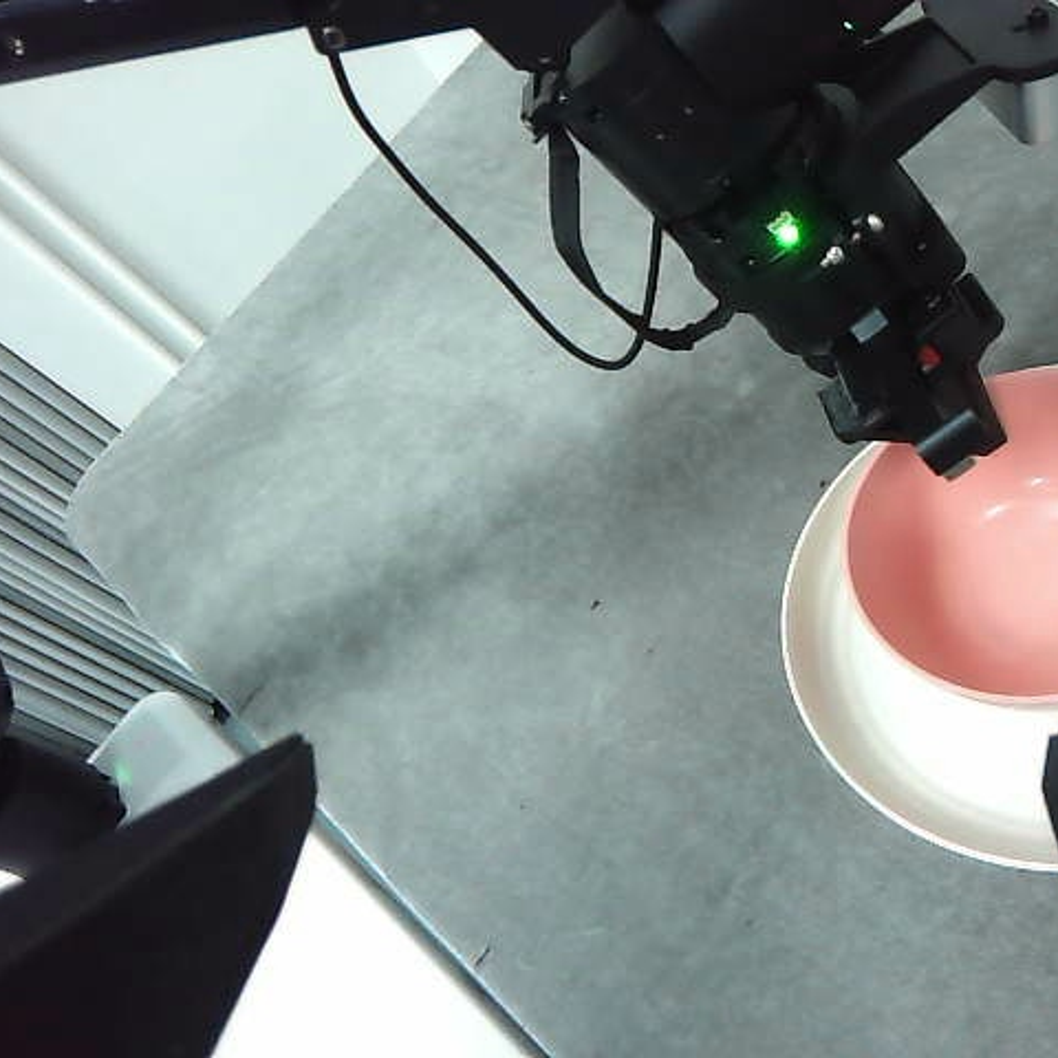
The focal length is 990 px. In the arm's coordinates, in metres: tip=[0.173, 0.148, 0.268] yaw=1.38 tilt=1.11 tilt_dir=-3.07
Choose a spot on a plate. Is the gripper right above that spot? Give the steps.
Plate: at (926, 772)
Going straight down, the gripper lands: below the image
Error right in the image ≈ -0.020 m
Error up in the image ≈ 0.102 m
Image right, in the arm's axes = (cos(yaw), sin(yaw)) = (cos(1.38), sin(1.38)) = (0.190, 0.982)
Image up, in the arm's axes = (-sin(yaw), cos(yaw)) = (-0.982, 0.190)
Move = error right · image right + error up · image up = -0.020 · (0.190, 0.982) + 0.102 · (-0.982, 0.190) = (-0.104, 0.000) m
Goal = tip + move = (0.173, 0.148) + (-0.104, 0.000) = (0.069, 0.148) m
Length of the move = √((-0.104)² + 0.000²) = 0.104 m
Lined up (within 0.02 m)? 0.104 ≥ 0.02, so no
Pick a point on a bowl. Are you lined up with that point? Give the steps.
Bowl: at (1037, 532)
Going straight down, the gripper lands: below the image
Error right in the image ≈ 0.039 m
Error up in the image ≈ 0.190 m
Image right, in the arm's axes = (cos(yaw), sin(yaw)) = (cos(1.38), sin(1.38)) = (0.190, 0.982)
Image up, in the arm's axes = (-sin(yaw), cos(yaw)) = (-0.982, 0.190)
Move = error right · image right + error up · image up = 0.039 · (0.190, 0.982) + 0.190 · (-0.982, 0.190) = (-0.179, 0.074) m
Goal = tip + move = (0.173, 0.148) + (-0.179, 0.074) = (-0.006, 0.222) m
Length of the move = √((-0.179)² + 0.074²) = 0.194 m
Lined up (within 0.02 m)? 0.194 ≥ 0.02, so no
